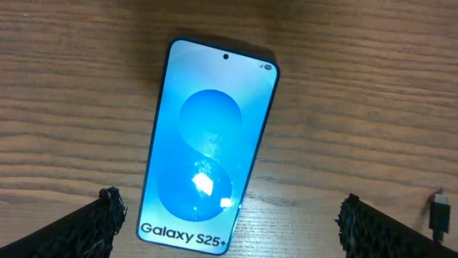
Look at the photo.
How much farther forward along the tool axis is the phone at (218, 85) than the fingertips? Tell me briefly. 7.9 centimeters in the pointing direction.
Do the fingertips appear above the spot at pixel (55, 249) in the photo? Yes.
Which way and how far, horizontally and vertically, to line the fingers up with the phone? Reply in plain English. Needs 0.7 centimeters to the left and 3.0 centimeters up to point at the phone.
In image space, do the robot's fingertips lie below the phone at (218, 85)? Yes.
